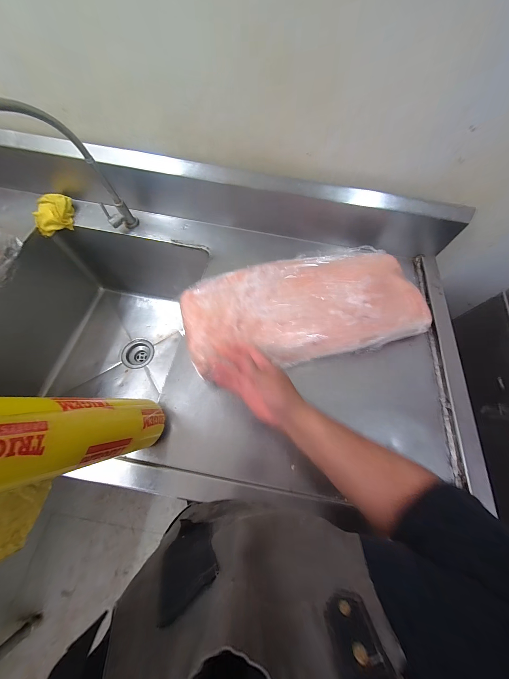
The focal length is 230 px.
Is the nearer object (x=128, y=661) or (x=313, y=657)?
(x=313, y=657)

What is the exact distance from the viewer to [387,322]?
0.504 m

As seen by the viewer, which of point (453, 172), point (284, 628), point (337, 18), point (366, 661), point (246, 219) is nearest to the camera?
point (366, 661)

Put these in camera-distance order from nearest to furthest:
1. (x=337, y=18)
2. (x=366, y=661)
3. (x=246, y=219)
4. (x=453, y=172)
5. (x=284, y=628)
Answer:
(x=366, y=661) < (x=284, y=628) < (x=337, y=18) < (x=453, y=172) < (x=246, y=219)

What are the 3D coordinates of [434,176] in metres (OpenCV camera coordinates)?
(0.409, -0.370, 0.520)

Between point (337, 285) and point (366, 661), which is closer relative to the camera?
point (366, 661)

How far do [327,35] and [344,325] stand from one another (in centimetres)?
53.2

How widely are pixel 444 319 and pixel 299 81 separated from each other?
2.011 feet

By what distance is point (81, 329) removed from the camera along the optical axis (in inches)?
34.01

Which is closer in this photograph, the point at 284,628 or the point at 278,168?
the point at 284,628

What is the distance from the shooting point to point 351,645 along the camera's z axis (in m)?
0.146

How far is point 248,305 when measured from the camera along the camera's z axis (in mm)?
521

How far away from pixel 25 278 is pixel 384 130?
1007mm

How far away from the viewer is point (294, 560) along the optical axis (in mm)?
209

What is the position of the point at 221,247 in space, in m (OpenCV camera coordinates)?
(-0.096, -0.265, 0.660)

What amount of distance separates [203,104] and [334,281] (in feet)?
1.609

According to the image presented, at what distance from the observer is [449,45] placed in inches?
15.52

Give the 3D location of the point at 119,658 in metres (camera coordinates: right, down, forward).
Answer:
(-0.104, 0.247, 0.177)

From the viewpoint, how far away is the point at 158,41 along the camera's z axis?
1.491ft

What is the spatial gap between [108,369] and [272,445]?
67.7cm

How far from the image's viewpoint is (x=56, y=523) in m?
1.041

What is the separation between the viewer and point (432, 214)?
55.4 cm

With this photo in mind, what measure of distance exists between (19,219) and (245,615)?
39.28 inches
